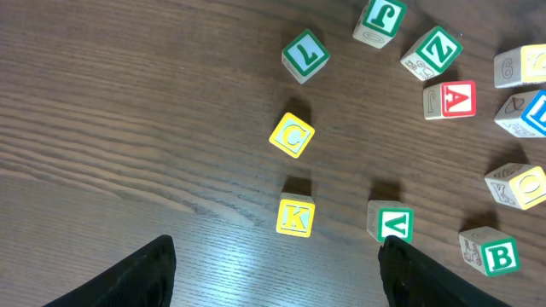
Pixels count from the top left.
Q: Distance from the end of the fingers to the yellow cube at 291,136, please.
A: Around 149 mm to the yellow cube at 291,136.
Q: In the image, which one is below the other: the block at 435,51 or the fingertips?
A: The fingertips appear below the block at 435,51 in the image.
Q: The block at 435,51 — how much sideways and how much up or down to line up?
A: The move is 135 mm to the right and 48 mm up.
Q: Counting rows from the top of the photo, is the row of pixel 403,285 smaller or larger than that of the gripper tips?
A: The row number is larger for pixel 403,285.
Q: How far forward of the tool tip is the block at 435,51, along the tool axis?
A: 174 mm more.
